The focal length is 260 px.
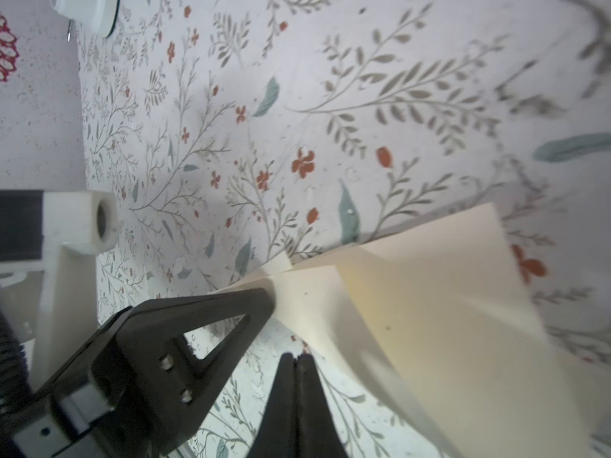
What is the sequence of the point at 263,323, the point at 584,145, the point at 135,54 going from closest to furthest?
the point at 584,145
the point at 263,323
the point at 135,54

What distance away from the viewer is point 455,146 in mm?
100

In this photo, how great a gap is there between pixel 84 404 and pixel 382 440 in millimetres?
133

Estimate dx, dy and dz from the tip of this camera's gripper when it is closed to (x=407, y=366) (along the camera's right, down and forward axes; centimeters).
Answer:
(4.9, 0.9, 2.1)

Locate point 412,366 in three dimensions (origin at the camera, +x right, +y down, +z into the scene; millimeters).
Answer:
(47, 56, 115)

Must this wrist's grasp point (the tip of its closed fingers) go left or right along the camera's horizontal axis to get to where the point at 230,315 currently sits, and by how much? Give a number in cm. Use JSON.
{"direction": "left", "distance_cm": 4.2}

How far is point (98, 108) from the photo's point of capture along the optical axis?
1.327ft

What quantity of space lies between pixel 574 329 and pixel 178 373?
169mm

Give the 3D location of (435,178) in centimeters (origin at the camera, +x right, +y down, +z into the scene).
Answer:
(5.3, -2.0, 10.5)

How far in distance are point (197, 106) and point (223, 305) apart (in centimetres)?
16.1

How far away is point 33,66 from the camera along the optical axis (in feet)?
1.556

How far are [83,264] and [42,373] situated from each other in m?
0.049

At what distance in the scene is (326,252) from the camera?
143 millimetres

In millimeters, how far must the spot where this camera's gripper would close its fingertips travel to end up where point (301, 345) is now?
68

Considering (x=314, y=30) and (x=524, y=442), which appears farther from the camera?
(x=314, y=30)

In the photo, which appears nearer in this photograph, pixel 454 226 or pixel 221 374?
pixel 454 226

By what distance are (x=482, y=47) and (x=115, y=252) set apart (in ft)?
1.603

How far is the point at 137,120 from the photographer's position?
11.92 inches

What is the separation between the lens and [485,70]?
92mm

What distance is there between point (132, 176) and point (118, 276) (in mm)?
170

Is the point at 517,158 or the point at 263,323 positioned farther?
the point at 263,323

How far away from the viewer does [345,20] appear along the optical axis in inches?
4.89

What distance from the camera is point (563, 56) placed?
0.263 ft

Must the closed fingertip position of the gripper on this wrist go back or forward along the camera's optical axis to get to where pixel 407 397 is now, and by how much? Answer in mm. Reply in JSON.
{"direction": "forward", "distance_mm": 23}

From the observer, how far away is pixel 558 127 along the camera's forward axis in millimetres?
82

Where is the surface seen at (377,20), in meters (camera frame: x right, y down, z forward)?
(0.033, -0.089, 0.115)

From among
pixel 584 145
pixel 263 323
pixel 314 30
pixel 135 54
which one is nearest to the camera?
pixel 584 145
